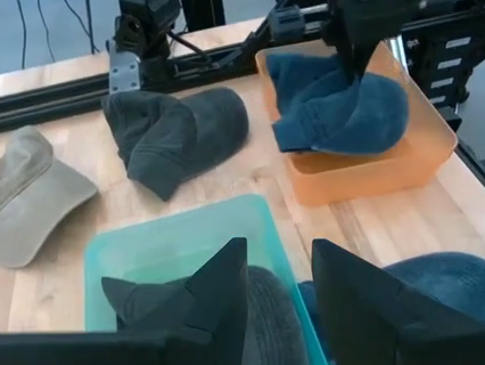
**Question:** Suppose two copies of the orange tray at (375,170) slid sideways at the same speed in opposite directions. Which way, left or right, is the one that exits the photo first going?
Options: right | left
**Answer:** right

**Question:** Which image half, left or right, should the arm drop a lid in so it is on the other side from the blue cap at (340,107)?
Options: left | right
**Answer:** left

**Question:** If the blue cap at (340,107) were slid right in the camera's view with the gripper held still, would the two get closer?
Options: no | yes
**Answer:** no

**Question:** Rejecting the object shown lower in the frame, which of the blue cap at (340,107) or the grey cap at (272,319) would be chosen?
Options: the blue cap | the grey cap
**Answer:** the blue cap

